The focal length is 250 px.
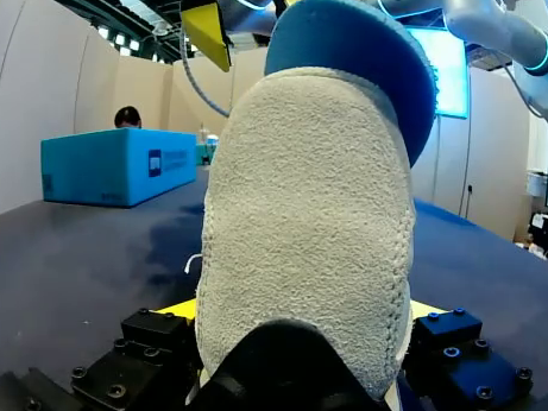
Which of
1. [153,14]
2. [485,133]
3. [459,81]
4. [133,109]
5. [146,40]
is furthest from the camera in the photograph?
[146,40]

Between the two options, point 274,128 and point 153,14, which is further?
point 153,14

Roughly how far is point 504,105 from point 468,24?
2.475 m

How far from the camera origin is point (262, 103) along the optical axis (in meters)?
0.063

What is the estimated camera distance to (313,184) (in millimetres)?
58

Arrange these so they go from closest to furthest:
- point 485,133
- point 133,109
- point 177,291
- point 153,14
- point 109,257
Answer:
point 177,291 → point 109,257 → point 133,109 → point 485,133 → point 153,14

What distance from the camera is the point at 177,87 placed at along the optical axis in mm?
2503

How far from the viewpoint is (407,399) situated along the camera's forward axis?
0.241 feet

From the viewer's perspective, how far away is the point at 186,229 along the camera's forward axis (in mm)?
320

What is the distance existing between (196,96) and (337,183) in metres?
2.810

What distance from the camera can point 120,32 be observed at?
12.119 feet

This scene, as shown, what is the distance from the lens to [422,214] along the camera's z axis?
17.12 inches

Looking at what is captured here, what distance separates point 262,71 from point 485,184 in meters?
2.511

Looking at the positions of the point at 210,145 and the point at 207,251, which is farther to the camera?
the point at 210,145

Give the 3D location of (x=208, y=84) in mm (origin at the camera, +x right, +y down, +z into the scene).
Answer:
(-729, -1276, 2414)

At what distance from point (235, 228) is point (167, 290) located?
15.5 cm

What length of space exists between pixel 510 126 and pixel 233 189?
2.951m

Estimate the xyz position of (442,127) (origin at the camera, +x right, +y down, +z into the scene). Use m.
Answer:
(1.538, -0.726, 1.857)

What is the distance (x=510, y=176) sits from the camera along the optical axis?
67.32 inches

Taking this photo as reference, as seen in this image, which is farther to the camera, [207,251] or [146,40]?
[146,40]

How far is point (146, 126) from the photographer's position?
2379mm

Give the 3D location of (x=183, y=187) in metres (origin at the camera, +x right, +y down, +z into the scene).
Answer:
(-0.234, -0.046, 0.619)

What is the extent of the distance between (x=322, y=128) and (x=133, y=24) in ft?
20.086
